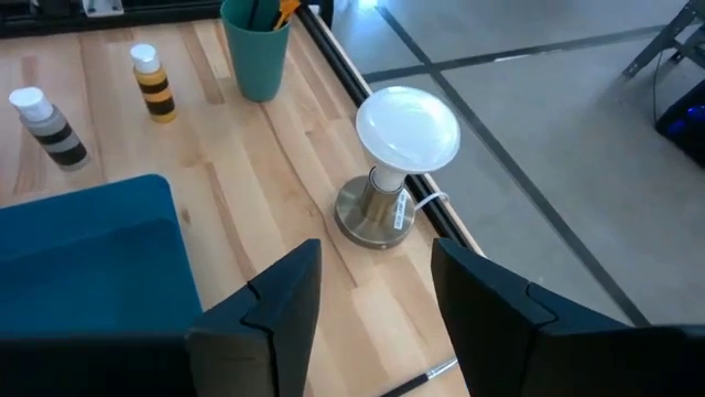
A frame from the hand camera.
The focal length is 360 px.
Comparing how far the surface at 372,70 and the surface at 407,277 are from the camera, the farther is the surface at 372,70.
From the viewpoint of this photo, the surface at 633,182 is 6.1 feet away.
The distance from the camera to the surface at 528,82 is 7.2 feet.
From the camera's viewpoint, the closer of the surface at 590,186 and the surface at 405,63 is the surface at 590,186.
